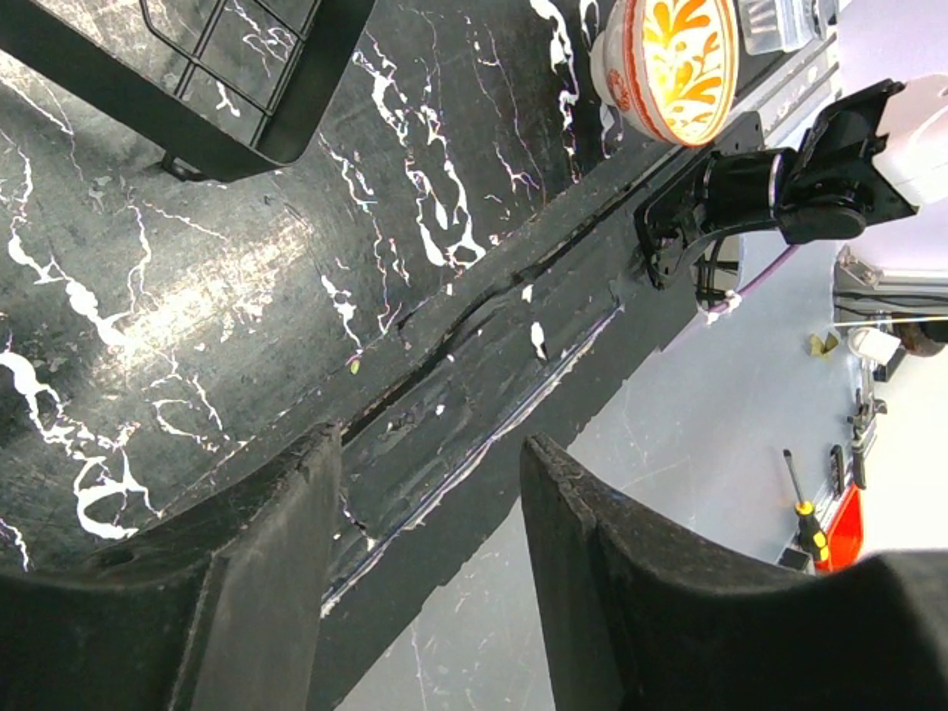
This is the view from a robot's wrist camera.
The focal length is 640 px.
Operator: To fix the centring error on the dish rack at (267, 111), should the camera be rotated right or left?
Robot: Left.
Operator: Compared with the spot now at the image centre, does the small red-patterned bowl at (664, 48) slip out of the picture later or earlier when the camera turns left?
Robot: Earlier.
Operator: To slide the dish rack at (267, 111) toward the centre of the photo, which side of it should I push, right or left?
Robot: Left.
